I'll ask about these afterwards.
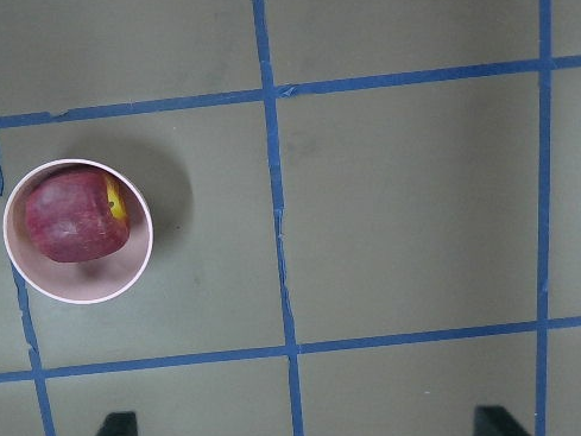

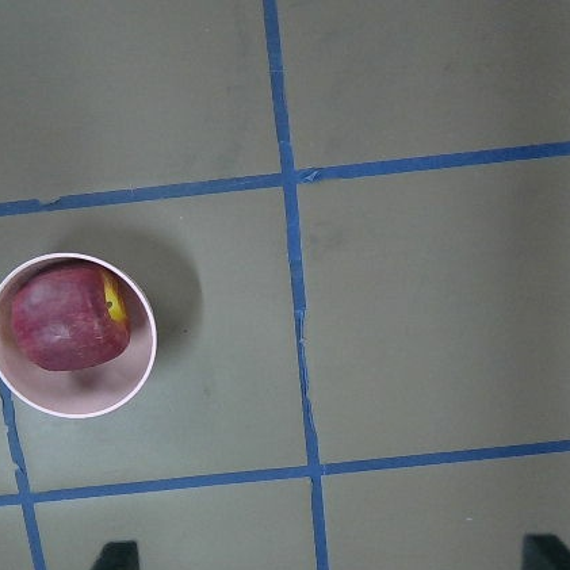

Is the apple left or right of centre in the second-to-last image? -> Left.
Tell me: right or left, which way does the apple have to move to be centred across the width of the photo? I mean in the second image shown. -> Right.
